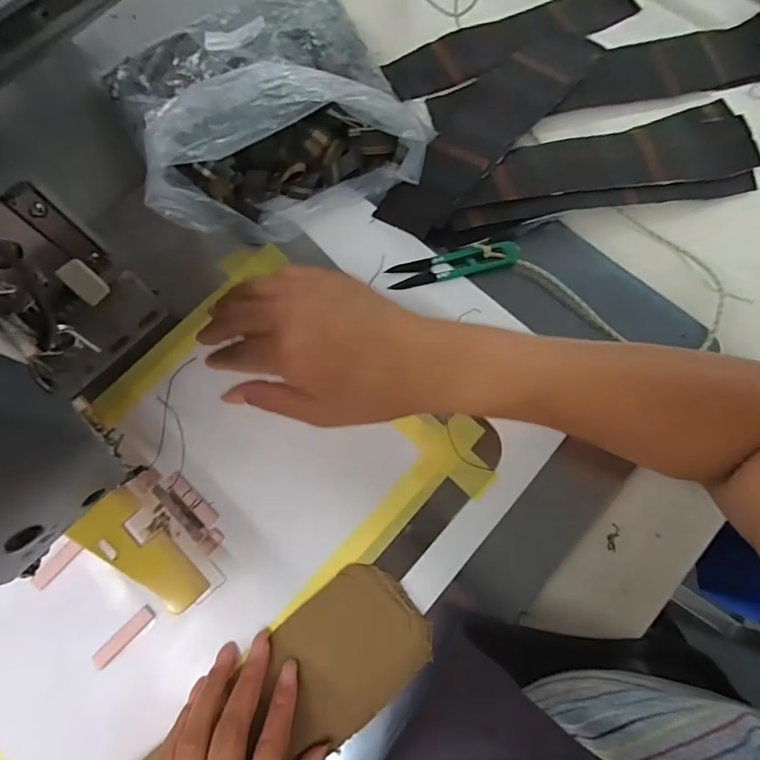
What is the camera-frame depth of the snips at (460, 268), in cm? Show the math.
Edge pixels: (389, 286), (520, 253)
Actual span parallel to the image plane ≈ 10.7 cm
Span in pixels = sqrt((520 - 389)^2 + (286 - 253)^2) = 135 px
Focal length ≈ 450 px
Depth = focal length * actual span / span in pixels = 450 * 10.7 / 135 = 35.7 cm
